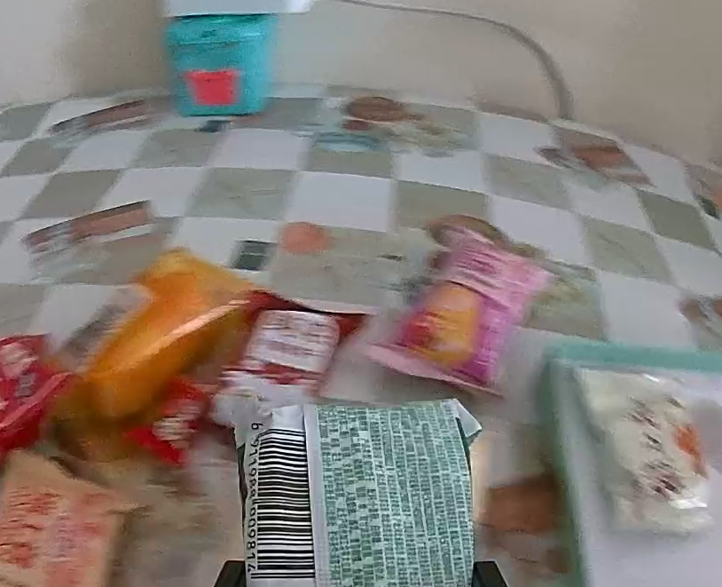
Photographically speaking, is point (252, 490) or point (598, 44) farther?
point (598, 44)

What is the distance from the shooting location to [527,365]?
0.920 feet

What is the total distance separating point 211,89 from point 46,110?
7.74 inches

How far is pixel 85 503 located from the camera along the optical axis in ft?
0.606

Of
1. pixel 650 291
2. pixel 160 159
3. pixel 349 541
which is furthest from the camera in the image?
pixel 160 159

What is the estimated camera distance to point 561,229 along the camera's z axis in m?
0.368

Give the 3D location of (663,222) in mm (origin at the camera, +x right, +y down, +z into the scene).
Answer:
(242, -71, 396)

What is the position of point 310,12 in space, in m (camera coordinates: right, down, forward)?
(-0.042, -0.258, 0.446)

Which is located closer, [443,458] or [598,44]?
[443,458]

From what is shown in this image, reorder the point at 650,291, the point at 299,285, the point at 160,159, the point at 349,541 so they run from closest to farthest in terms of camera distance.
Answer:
the point at 349,541 → the point at 299,285 → the point at 650,291 → the point at 160,159

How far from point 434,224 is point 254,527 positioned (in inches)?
10.93

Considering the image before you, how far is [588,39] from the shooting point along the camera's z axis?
0.438m

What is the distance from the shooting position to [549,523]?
219mm

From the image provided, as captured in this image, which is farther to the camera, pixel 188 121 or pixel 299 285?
pixel 188 121

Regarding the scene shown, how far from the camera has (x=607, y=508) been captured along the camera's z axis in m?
0.221

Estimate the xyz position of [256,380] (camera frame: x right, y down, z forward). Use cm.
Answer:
(-4.5, 3.7, 23.1)

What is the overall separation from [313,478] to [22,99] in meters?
0.586

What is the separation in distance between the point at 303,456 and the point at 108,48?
1.681 feet

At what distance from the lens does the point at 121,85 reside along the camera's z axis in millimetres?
494

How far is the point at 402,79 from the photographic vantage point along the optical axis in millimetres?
488

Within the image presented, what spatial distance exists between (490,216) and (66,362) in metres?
0.278

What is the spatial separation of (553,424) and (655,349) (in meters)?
0.077

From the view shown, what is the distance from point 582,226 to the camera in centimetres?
37.4
